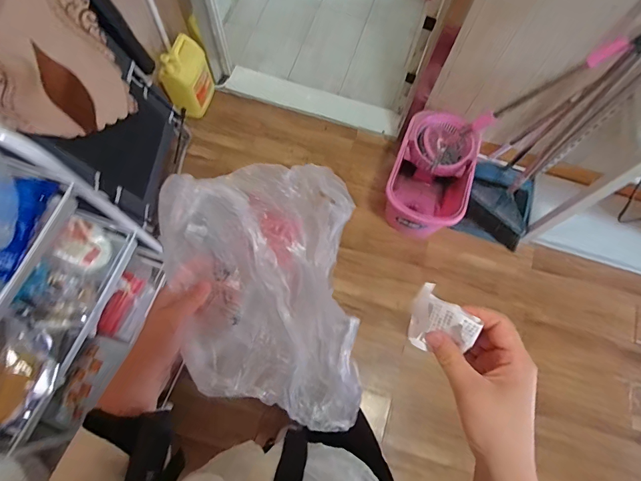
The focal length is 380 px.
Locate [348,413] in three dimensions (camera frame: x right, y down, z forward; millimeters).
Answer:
(35, 219, 482)

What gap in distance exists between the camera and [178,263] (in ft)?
1.379

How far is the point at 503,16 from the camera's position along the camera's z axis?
3.326 feet

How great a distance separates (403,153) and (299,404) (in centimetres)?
105.5

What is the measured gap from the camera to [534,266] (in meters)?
1.473

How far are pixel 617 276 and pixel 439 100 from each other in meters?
0.959

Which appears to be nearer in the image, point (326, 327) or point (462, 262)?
point (326, 327)

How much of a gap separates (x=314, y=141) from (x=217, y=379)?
1.309 m

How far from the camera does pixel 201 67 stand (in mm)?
1454

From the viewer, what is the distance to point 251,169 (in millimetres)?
524

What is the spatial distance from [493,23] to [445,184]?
58.4cm

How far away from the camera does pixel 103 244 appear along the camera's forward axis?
69.4cm

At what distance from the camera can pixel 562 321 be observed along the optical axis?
1.406 metres

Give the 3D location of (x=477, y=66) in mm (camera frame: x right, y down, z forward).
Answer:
(487, -541, 1179)

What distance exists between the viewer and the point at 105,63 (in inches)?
35.71

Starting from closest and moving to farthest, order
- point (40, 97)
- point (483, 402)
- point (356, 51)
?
point (483, 402) < point (40, 97) < point (356, 51)

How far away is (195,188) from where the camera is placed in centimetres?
43.1

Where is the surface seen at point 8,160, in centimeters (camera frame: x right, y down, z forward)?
(-40.5, -10.3, 49.1)

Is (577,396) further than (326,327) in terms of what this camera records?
Yes

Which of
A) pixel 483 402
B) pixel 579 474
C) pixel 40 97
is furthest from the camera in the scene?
pixel 579 474

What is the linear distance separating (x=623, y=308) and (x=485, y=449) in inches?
59.72

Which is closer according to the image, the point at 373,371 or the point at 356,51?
the point at 373,371

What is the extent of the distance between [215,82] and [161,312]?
1.440 metres
